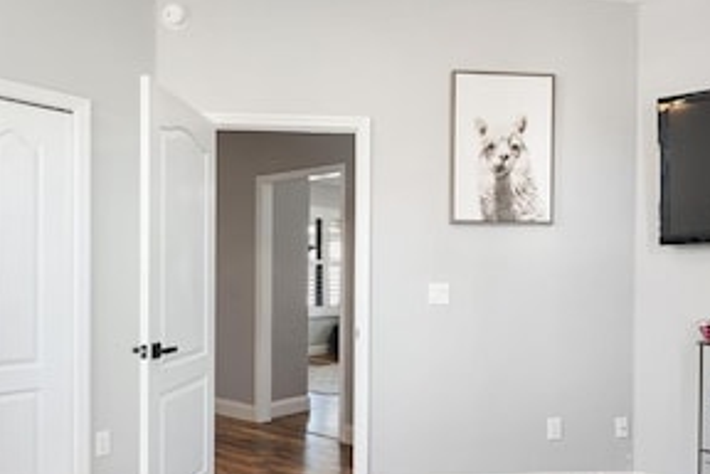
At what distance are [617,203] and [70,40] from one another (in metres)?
3.00

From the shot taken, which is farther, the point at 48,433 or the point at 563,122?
the point at 563,122

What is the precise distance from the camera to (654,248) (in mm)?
3813

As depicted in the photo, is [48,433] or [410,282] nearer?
[48,433]

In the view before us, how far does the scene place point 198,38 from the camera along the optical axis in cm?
366

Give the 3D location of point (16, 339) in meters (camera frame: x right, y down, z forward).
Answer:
(-1.54, 0.47, 3.03)

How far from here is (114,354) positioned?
11.1 ft

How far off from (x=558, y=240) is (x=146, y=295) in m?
2.27

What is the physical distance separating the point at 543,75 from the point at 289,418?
3.53 meters

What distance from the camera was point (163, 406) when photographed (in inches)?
113

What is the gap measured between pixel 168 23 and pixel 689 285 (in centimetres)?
310

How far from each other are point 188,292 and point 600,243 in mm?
2284

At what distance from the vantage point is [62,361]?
10.5 feet

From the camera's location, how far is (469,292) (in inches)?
148

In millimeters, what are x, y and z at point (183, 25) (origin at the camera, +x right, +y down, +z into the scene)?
(-908, -1096, 3653)

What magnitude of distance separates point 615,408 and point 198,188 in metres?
2.60

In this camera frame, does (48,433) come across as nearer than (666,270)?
Yes

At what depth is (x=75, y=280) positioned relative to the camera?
10.6 ft

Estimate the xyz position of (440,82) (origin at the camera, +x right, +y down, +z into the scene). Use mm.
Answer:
(464, -835, 3813)

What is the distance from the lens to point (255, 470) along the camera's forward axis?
422cm

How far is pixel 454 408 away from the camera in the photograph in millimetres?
3710
